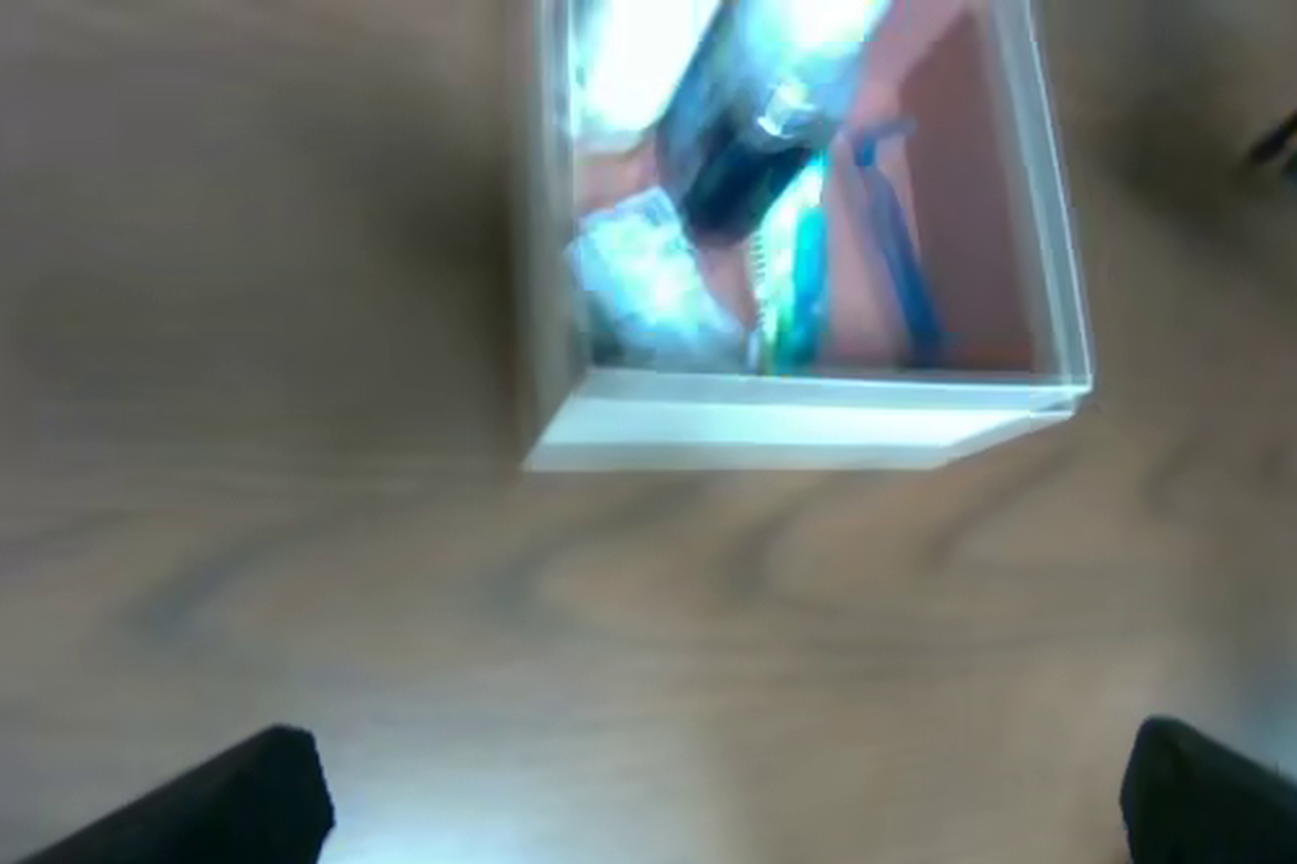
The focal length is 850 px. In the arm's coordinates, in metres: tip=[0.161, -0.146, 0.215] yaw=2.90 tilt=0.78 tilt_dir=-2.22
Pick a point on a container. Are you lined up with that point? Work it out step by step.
Container: pixel (776, 421)
Where the gripper would land if lowered straight down: (470, 704)
Gap right in the image ~ 0.090 m
Gap up in the image ~ 0.097 m
Image right, in the arm's axes = (cos(yaw), sin(yaw)) = (cos(2.90), sin(2.90)) = (-0.971, 0.239)
Image up, in the arm's axes = (-sin(yaw), cos(yaw)) = (-0.239, -0.971)
Move = gap right * image right + gap up * image up = 0.090 * (-0.971, 0.239) + 0.097 * (-0.239, -0.971) = (-0.111, -0.073) m
Target = tip + move = (0.161, -0.146) + (-0.111, -0.073) = (0.050, -0.219) m
Length of the move = sqrt((-0.111)**2 + (-0.073)**2) = 0.133 m
Lined up (within 0.02 m)? 0.133 >= 0.02, so no
